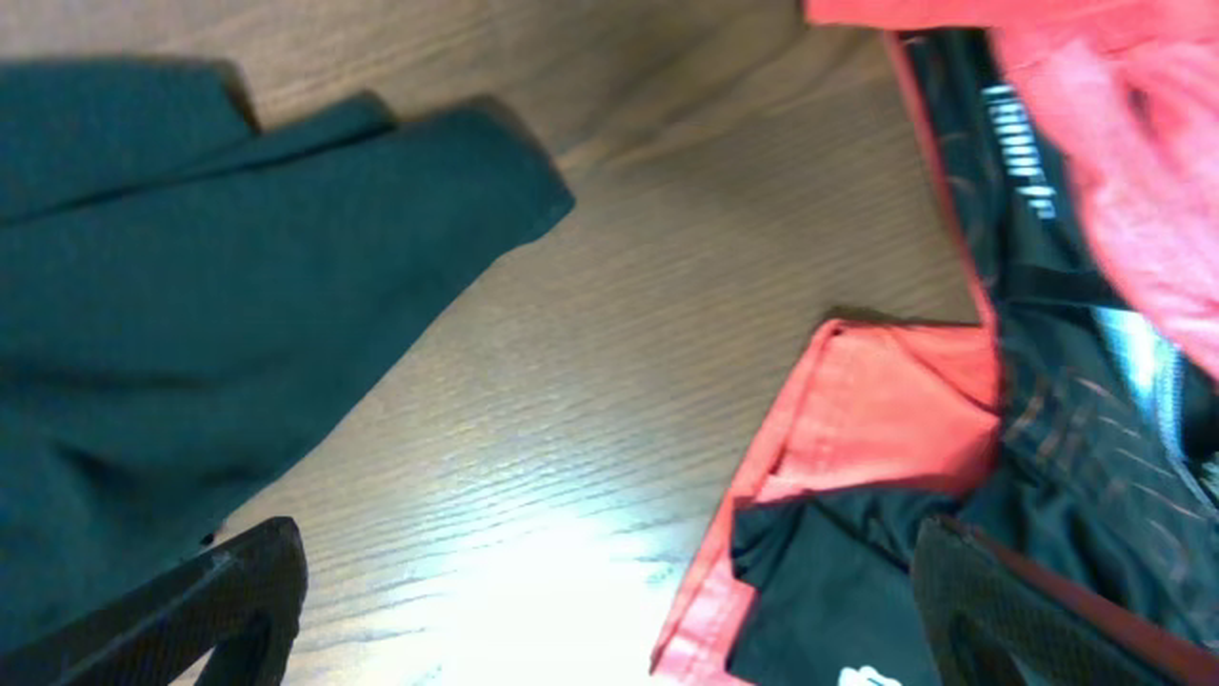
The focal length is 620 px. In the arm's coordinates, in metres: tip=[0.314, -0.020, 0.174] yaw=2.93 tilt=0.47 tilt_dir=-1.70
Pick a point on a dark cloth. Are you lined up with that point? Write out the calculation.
Dark cloth: at (235, 260)
Going straight down, the gripper lands at: (622, 432)
Offset right in the picture ≈ -0.182 m
Offset up in the picture ≈ 0.079 m
Picture right, in the arm's axes = (cos(yaw), sin(yaw)) = (cos(2.93), sin(2.93)) = (-0.978, 0.210)
Picture up, in the arm's axes = (-sin(yaw), cos(yaw)) = (-0.210, -0.978)
Move = offset right * picture right + offset up * picture up = -0.182 * (-0.978, 0.210) + 0.079 * (-0.210, -0.978) = (0.161, -0.115) m
New position = tip + move = (0.314, -0.020) + (0.161, -0.115) = (0.475, -0.135) m
Length of the move = sqrt(0.161^2 + (-0.115)^2) = 0.198 m
Lined up (within 0.02 m)? 0.198 >= 0.02, so no
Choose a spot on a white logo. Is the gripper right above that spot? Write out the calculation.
White logo: at (1018, 140)
Going straight down, the gripper lands at: (622, 432)
Offset right in the picture ≈ 0.159 m
Offset up in the picture ≈ 0.123 m
Picture right, in the arm's axes = (cos(yaw), sin(yaw)) = (cos(2.93), sin(2.93)) = (-0.978, 0.210)
Picture up, in the arm's axes = (-sin(yaw), cos(yaw)) = (-0.210, -0.978)
Move = offset right * picture right + offset up * picture up = 0.159 * (-0.978, 0.210) + 0.123 * (-0.210, -0.978) = (-0.181, -0.087) m
New position = tip + move = (0.314, -0.020) + (-0.181, -0.087) = (0.133, -0.107) m
Length of the move = sqrt((-0.181)^2 + (-0.087)^2) = 0.201 m
Lined up (within 0.02 m)? 0.201 >= 0.02, so no
